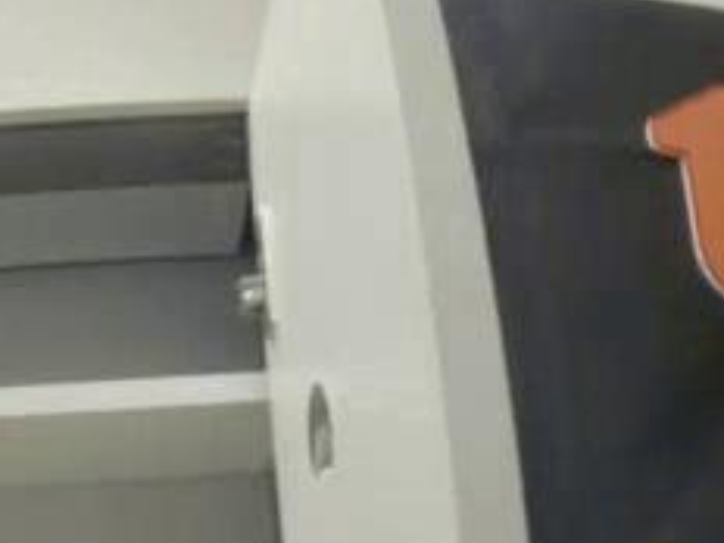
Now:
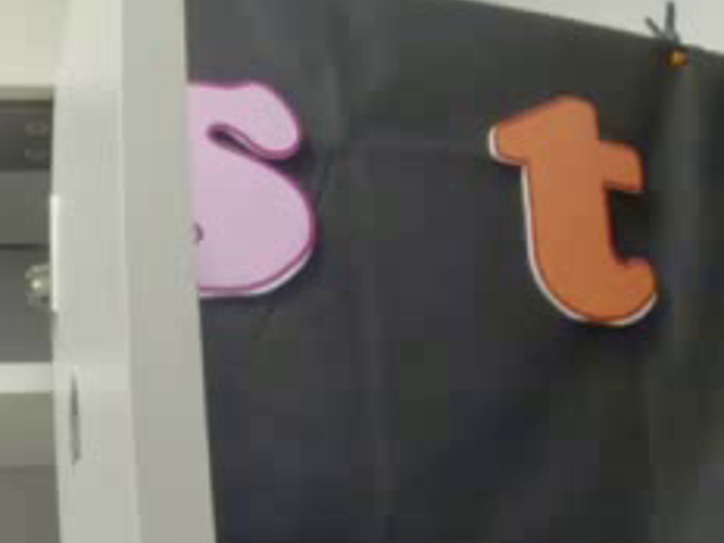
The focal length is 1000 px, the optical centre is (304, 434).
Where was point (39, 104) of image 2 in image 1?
[229, 116]
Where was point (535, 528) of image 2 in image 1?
[711, 519]
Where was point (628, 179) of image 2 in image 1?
out of view
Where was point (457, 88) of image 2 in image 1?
[609, 82]
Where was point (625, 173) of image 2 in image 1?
out of view
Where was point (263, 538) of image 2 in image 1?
hidden
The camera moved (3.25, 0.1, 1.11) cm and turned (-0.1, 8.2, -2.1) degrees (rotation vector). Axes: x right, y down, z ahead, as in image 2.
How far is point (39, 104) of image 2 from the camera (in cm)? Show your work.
Match in image 1: (229, 116)
Lens distortion: too large to triangulate
Depth by eye ~ 46.0 cm
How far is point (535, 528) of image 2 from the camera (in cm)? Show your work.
Match in image 1: (711, 519)
Lens distortion: too large to triangulate
Depth by eye ~ 89.6 cm
